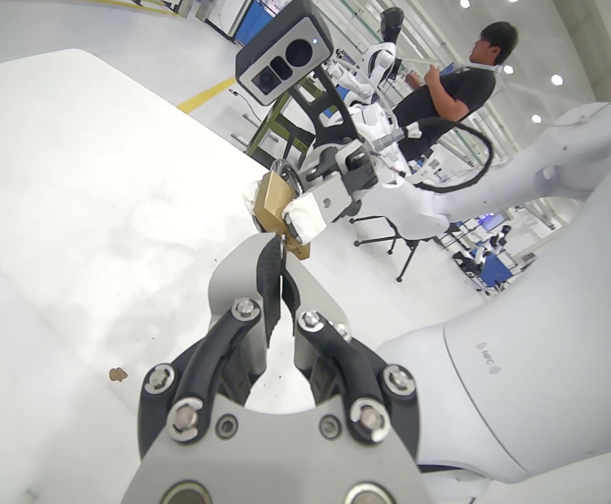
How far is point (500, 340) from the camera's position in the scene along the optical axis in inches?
11.82

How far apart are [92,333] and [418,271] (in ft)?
12.507

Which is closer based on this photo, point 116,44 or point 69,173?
point 69,173

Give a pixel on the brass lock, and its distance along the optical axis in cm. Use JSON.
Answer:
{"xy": [271, 200], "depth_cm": 12.7}

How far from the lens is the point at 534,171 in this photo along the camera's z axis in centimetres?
40.6

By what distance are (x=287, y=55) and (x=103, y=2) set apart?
161.71 inches

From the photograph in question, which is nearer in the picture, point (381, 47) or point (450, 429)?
point (450, 429)

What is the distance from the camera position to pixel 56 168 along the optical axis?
10.16 inches

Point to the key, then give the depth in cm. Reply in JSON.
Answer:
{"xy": [289, 245], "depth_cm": 13.6}

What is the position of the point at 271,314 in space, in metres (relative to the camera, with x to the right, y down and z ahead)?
(-0.015, 0.027, 0.107)

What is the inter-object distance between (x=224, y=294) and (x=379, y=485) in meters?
0.074

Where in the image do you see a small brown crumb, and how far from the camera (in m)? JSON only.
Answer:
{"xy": [117, 373], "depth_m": 0.190}

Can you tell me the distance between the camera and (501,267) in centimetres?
459.1

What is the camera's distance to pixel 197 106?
219.9 centimetres

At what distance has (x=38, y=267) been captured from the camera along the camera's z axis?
19.2 centimetres

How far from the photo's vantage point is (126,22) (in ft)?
7.690

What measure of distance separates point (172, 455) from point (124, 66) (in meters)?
2.749

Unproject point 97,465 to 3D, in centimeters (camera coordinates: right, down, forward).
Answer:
(-14.7, 15.3, 14.6)

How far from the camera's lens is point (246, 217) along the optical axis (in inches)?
18.18
